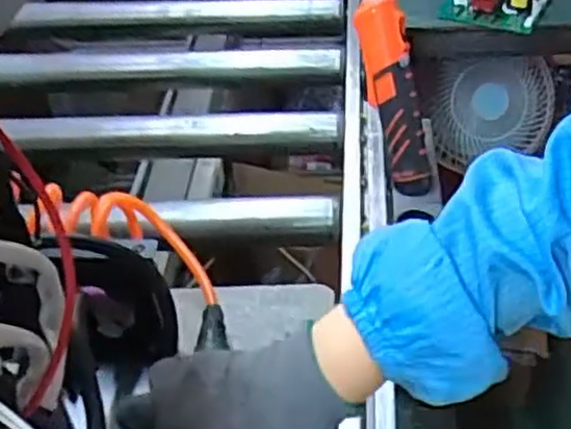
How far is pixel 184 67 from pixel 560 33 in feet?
1.525

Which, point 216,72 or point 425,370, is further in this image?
point 216,72

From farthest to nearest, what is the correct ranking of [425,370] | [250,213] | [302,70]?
1. [302,70]
2. [250,213]
3. [425,370]

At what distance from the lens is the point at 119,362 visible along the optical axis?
0.584 m

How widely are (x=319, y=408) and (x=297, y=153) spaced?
1.502ft

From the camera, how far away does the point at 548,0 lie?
2.776ft

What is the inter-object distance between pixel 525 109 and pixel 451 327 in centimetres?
71.3

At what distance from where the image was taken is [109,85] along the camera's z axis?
93.9 centimetres

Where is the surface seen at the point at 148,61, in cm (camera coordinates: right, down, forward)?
(-16.2, -18.5, 92.9)

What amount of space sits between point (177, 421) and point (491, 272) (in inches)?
7.51

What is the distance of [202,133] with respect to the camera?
82.5 centimetres

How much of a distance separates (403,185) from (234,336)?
244 mm

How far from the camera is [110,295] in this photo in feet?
1.755

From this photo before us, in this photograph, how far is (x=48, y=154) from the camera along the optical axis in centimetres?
85.7

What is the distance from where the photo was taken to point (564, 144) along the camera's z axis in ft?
1.207

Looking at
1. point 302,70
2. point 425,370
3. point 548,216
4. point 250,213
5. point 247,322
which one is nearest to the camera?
point 548,216

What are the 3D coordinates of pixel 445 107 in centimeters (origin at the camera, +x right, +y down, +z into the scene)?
(22.6, -15.1, 102.6)

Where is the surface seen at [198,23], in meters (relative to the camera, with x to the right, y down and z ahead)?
(-0.115, -0.260, 1.031)

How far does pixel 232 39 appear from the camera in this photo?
1070 mm

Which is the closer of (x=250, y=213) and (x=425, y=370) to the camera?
(x=425, y=370)

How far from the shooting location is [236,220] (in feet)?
2.358

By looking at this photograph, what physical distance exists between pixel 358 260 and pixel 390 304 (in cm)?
4.9

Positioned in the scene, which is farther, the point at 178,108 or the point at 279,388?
the point at 178,108
